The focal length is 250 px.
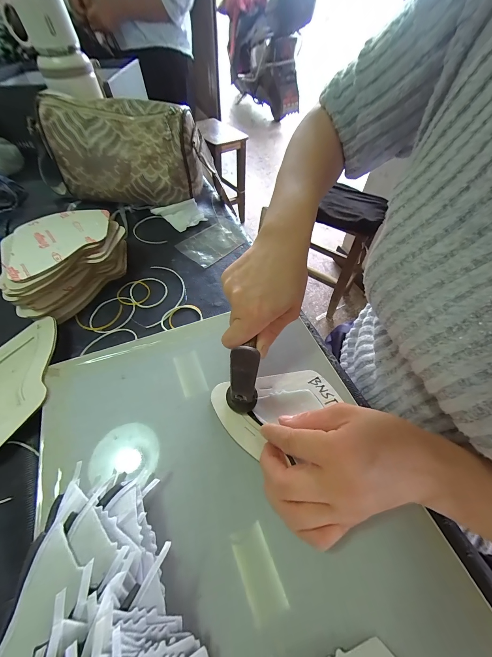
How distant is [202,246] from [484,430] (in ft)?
1.293

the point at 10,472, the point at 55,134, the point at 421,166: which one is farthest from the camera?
the point at 55,134

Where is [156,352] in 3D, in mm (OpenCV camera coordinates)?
(-100, 27, 281)

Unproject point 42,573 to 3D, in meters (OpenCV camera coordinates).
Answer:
(-0.117, 0.140, 0.144)

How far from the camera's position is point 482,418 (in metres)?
0.141

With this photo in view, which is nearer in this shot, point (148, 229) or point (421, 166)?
point (421, 166)

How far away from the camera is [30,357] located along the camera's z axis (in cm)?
28.0

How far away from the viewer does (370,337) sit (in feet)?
1.015

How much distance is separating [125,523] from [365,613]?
17.1cm

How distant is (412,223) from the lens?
7.08 inches

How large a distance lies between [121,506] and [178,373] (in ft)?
0.400

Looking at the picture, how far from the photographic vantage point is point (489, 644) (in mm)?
159

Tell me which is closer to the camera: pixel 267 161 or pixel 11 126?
pixel 11 126

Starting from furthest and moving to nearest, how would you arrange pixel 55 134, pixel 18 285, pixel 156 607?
pixel 55 134, pixel 18 285, pixel 156 607

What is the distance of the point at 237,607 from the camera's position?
0.558 feet

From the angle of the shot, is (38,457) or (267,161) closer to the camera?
(38,457)

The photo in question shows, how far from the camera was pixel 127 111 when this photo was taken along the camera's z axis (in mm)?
393

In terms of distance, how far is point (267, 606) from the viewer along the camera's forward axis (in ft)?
0.559

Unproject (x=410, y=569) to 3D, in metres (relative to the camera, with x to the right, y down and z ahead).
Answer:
(0.118, 0.173, 0.181)

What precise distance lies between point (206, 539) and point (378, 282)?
240 millimetres

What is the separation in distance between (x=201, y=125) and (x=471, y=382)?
1.803 m

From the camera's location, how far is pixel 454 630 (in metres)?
0.161

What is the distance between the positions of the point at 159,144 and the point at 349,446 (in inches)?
18.87
